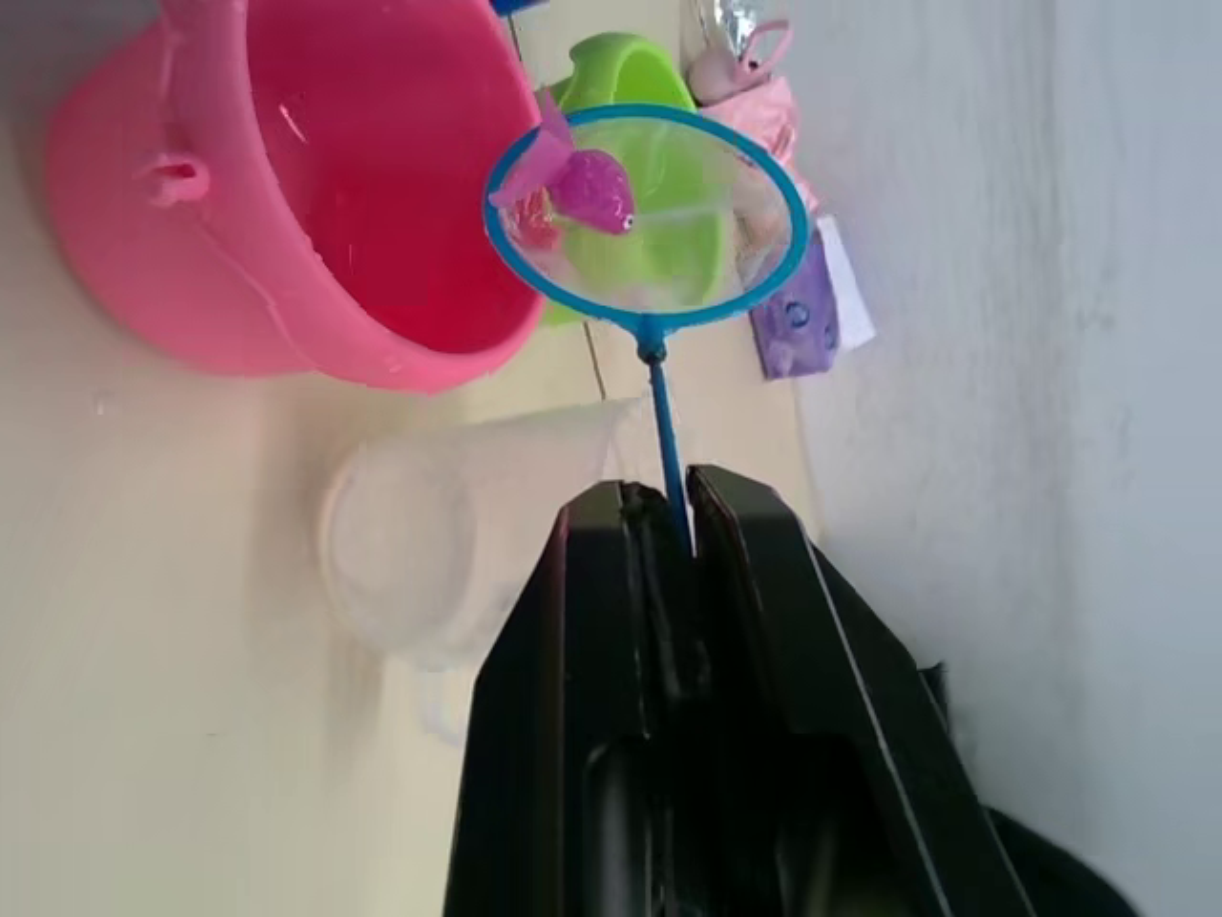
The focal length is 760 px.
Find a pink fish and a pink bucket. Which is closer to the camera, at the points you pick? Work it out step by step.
Pink fish: at (587, 186), depth ≈ 18.3 cm
Pink bucket: at (270, 170), depth ≈ 14.3 cm
Depths: 14.3 < 18.3
Closer: pink bucket
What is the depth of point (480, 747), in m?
0.061
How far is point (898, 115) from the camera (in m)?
0.693
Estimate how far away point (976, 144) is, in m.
0.678
